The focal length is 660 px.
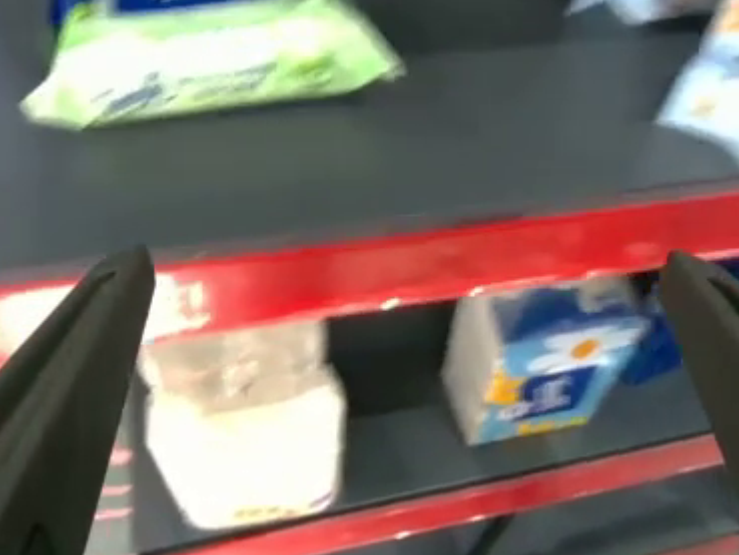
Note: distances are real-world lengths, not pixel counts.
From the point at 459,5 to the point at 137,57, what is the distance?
240 millimetres

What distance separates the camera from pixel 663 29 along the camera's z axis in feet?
1.547

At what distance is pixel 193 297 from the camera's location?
0.327m

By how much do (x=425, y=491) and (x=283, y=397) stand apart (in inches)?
8.49

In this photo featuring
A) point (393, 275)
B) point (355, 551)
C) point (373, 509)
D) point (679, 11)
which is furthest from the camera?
point (355, 551)

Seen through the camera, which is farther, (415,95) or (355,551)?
(355,551)

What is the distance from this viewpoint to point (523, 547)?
3.391 ft

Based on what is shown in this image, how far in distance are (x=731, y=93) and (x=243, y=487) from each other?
1.594 ft

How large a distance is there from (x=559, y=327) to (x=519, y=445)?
0.205 meters

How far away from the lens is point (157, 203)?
34.3cm

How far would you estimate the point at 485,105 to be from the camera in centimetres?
40.6

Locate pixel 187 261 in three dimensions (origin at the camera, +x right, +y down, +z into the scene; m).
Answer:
(-0.089, -0.007, 0.321)

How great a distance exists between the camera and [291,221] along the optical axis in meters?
0.339

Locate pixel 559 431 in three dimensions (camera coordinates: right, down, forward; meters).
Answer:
(0.210, 0.172, 0.733)

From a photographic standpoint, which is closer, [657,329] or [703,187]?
[703,187]

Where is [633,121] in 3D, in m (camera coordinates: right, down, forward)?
(0.159, -0.094, 0.404)

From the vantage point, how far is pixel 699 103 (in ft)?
1.284

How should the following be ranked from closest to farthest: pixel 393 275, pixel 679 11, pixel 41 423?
pixel 41 423, pixel 393 275, pixel 679 11

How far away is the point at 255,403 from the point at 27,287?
0.281m

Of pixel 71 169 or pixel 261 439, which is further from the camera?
pixel 261 439

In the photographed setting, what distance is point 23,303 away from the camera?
315 millimetres

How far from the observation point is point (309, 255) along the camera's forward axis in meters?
0.330

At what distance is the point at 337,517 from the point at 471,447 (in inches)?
6.48
